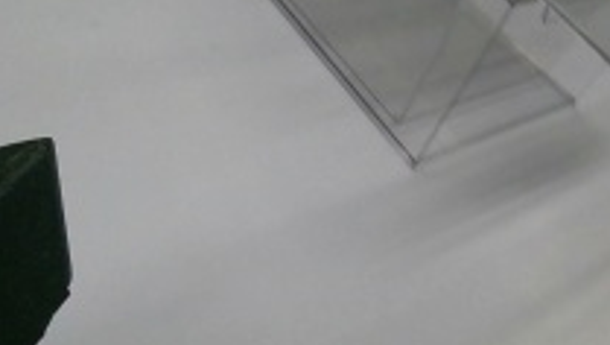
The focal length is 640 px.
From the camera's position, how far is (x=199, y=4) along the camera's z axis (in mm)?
376

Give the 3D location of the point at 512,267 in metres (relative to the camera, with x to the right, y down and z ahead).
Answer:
(0.103, 0.047, 0.312)

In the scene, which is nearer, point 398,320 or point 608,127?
point 398,320

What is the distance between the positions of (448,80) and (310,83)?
87 mm

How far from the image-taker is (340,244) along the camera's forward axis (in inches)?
11.54

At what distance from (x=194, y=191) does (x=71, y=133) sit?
0.062 metres

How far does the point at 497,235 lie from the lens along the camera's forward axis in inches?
12.74

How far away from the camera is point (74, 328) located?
236mm

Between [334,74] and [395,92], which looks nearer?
[395,92]

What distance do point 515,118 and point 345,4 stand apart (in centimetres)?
13.1

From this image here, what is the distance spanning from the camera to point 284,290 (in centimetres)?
27.0

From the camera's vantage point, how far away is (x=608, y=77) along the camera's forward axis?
0.452 metres

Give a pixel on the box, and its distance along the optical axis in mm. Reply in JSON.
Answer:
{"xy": [471, 24], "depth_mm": 283}

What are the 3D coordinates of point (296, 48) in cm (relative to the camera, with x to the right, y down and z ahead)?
(-0.5, -7.4, 37.4)

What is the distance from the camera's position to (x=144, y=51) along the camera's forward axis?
13.32 inches

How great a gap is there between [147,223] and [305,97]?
0.392 ft

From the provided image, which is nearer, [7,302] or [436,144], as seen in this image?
[7,302]

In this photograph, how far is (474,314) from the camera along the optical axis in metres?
0.288
